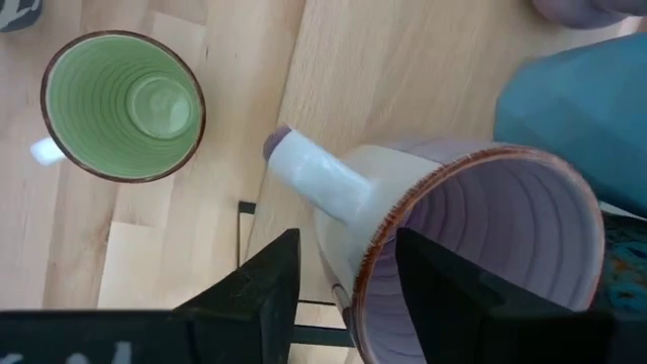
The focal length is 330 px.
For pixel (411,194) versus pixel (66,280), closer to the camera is pixel (411,194).
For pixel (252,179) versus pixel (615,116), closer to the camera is pixel (615,116).
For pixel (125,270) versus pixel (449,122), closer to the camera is pixel (449,122).
